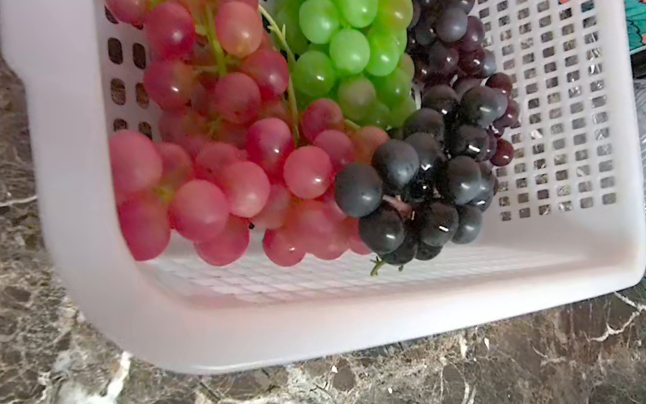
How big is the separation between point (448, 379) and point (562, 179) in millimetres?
152

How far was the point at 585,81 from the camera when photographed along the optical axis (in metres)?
0.341

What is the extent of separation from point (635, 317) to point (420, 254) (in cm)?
48.8

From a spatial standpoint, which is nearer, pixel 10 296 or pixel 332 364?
pixel 10 296

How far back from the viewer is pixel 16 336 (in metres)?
0.182

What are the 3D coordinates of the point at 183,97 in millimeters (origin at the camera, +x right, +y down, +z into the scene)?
(-54, -37, 210)

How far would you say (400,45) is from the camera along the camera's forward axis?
24.9cm

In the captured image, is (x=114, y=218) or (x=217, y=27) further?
(x=217, y=27)

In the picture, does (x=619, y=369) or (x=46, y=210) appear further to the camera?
(x=619, y=369)

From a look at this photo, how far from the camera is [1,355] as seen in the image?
0.585 ft

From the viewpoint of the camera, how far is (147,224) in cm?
15.7

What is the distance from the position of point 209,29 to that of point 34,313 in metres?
0.120

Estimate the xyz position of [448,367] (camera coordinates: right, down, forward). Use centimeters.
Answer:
(8.6, 10.6, 32.8)

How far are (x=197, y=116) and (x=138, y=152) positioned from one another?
0.059 meters

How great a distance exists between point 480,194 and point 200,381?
14.5cm

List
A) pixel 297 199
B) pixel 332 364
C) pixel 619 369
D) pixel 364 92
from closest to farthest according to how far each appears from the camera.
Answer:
pixel 297 199, pixel 364 92, pixel 332 364, pixel 619 369

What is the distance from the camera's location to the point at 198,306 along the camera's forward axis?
0.388 feet

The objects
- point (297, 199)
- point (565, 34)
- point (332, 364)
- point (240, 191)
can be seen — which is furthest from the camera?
point (565, 34)

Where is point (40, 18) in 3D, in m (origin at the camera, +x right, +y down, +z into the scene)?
(-0.055, -0.033, 0.109)

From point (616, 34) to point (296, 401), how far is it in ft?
0.991

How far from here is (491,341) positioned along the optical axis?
364mm

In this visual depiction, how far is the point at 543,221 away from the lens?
13.37 inches

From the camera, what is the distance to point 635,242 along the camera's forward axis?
30.1 cm
